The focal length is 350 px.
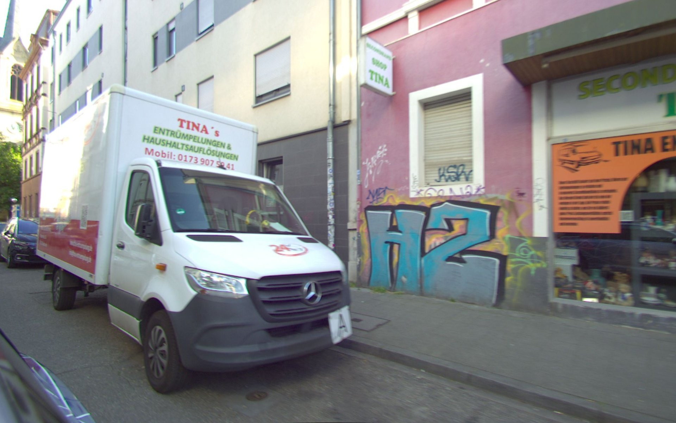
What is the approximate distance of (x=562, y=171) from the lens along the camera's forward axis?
477 centimetres

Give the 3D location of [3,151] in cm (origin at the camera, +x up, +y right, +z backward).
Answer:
(707, -4053, -4325)

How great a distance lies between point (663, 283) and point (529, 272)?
1487 mm

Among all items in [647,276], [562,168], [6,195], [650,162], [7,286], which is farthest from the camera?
[6,195]

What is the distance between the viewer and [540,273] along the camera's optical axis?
4862 millimetres

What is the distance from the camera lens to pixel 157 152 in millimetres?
4570

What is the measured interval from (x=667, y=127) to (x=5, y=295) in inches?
446

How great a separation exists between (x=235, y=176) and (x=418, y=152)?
3.32 metres

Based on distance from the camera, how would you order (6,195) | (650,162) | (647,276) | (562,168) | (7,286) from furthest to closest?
(6,195) > (7,286) > (647,276) > (562,168) > (650,162)

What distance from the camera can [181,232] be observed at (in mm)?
3224

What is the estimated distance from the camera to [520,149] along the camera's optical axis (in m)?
5.08

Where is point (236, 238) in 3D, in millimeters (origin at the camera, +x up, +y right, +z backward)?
(-246, -880, -3199)

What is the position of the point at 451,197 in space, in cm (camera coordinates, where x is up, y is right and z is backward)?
(21, 194, -575)

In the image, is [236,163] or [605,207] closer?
[605,207]

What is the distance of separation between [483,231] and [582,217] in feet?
4.14

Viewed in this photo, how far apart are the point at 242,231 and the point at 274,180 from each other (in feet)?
4.85

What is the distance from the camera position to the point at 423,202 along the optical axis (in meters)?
6.08

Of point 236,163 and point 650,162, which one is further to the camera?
point 236,163

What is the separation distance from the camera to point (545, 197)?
486 centimetres

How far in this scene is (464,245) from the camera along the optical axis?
5.60m

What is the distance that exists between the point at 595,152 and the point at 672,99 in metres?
0.88

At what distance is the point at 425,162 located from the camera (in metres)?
6.30
